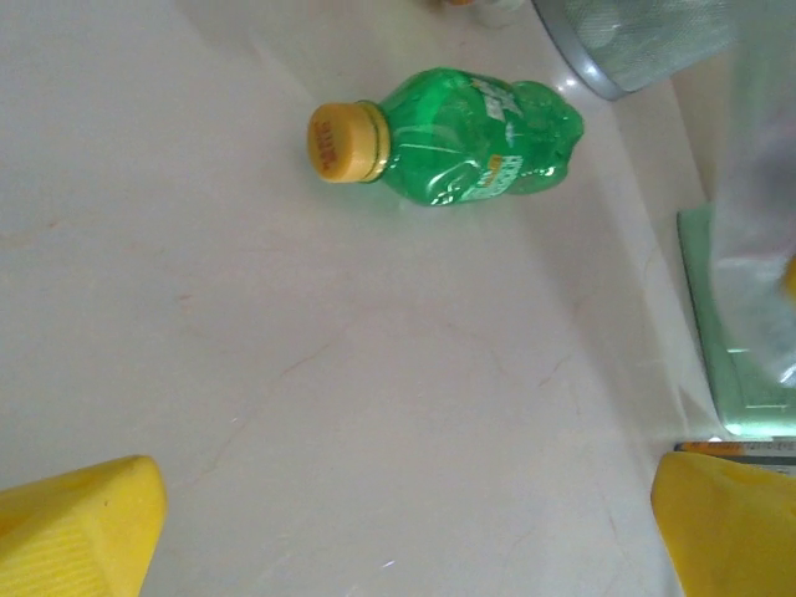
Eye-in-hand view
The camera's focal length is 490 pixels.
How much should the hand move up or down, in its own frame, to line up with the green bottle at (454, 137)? Up 4.4cm.
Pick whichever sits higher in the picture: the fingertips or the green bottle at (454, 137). The green bottle at (454, 137).
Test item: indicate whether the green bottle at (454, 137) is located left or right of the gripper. Right.
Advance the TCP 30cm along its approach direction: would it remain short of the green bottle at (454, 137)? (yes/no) No.
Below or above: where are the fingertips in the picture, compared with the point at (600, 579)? Above.
